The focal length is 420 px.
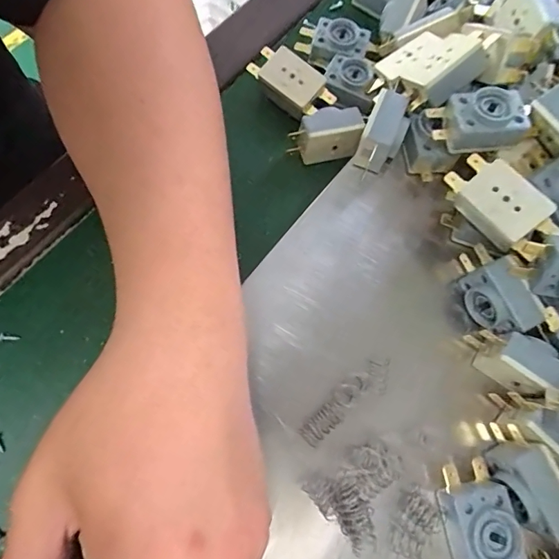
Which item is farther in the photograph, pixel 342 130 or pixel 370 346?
pixel 342 130

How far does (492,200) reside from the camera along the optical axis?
0.678 ft

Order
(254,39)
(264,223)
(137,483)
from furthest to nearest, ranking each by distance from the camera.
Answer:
(254,39)
(264,223)
(137,483)

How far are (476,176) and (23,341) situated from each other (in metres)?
0.25

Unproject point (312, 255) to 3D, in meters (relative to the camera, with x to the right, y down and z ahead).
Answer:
(0.018, -0.013, 0.230)

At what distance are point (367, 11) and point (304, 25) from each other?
54 millimetres

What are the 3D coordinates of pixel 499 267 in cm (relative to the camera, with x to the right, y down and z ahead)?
(11.0, -0.6, 21.1)

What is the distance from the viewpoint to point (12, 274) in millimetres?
234

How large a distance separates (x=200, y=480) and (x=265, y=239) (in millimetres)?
229

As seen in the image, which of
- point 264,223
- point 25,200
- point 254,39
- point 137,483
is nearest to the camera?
point 137,483

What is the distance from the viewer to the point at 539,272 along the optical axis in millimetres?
201

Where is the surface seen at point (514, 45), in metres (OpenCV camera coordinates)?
(0.130, -0.129, 0.233)

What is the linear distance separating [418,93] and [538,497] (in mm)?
208

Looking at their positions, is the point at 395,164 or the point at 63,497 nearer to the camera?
the point at 63,497

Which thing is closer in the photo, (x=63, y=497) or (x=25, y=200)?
(x=63, y=497)

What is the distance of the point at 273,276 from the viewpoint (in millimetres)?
225

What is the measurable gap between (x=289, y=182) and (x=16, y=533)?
0.24 m

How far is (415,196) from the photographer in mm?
252

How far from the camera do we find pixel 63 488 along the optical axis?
0.13 meters

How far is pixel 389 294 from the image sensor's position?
0.23m

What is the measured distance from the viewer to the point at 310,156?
0.27 metres

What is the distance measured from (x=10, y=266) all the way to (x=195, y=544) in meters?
0.19

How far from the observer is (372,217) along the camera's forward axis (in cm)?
24.4
